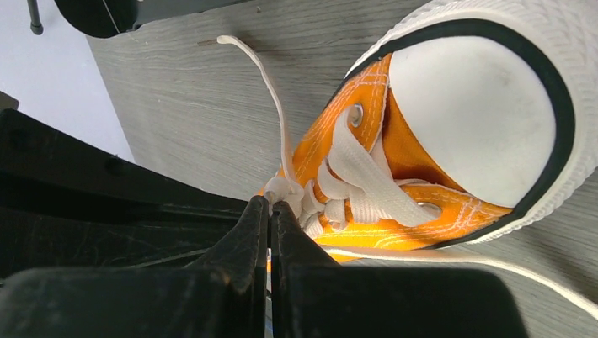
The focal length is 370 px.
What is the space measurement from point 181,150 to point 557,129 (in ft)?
1.368

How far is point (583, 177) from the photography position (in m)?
0.110

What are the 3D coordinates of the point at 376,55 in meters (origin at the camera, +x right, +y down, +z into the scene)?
(0.028, -0.042, 0.134)

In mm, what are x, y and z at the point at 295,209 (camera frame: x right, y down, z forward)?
(-2, 18, 158)

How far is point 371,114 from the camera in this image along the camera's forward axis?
133mm

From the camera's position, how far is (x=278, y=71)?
23.9cm

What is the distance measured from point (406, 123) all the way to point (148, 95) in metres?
0.414

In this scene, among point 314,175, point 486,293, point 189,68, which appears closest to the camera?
point 486,293

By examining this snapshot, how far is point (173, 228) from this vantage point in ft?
0.456

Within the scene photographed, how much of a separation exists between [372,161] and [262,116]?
163 mm

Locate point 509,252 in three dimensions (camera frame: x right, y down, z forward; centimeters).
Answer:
(9.5, 3.8, 16.9)

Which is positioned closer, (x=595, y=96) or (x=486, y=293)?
(x=486, y=293)

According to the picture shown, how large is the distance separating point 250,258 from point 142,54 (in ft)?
1.327

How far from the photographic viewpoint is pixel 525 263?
6.52 inches

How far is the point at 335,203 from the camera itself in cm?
15.9

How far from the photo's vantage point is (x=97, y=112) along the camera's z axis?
69.7 cm

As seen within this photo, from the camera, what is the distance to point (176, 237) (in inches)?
5.43

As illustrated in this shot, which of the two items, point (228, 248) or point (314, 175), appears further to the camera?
point (314, 175)

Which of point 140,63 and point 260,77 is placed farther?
point 140,63

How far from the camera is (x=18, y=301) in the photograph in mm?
31

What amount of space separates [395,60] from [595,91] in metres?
0.054

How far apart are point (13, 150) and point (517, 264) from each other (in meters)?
0.204

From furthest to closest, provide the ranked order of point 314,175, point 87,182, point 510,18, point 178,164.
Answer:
1. point 178,164
2. point 314,175
3. point 87,182
4. point 510,18
